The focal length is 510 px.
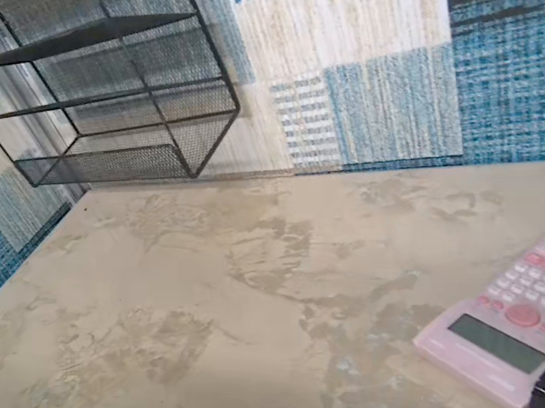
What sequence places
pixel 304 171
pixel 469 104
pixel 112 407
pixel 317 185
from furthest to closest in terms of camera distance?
pixel 304 171 → pixel 317 185 → pixel 469 104 → pixel 112 407

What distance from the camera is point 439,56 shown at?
53.8cm

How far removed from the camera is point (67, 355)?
534mm

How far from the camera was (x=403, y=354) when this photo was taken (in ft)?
1.303

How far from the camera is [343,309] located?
45.2cm

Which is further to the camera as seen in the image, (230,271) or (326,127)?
(326,127)

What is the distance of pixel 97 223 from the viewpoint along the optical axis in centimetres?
75.7

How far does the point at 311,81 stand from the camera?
0.608 metres

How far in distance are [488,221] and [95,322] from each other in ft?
1.360

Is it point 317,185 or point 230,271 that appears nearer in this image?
point 230,271

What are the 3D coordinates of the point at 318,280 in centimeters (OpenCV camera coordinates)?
(4.0, 7.1, 49.2)

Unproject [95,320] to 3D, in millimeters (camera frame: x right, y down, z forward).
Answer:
(-210, 129, 566)

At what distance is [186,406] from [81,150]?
524 mm

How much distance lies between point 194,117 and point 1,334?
36.9 cm

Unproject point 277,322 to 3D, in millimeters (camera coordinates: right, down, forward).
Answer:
(3, 104, 465)

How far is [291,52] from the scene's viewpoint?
59.9cm

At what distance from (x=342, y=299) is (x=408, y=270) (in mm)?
60

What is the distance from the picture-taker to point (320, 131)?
2.097 ft

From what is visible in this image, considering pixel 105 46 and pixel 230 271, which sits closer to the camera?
pixel 230 271

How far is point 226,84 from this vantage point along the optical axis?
0.621 m

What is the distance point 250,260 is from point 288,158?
17.5 centimetres

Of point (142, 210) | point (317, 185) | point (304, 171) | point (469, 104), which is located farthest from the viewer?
point (142, 210)

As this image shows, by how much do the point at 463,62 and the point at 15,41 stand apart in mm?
586
